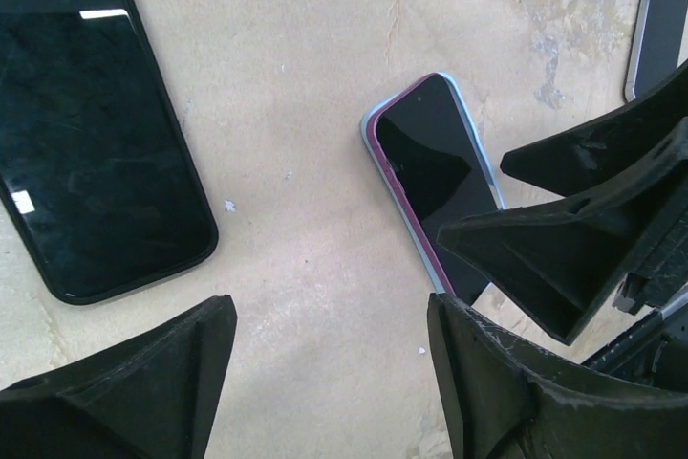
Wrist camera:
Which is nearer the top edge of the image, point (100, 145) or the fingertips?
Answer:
Point (100, 145).
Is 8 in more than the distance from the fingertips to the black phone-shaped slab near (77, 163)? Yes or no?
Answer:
Yes.
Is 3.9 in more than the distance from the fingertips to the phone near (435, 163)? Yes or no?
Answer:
No.
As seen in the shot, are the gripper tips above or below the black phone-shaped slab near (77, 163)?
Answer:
Below.
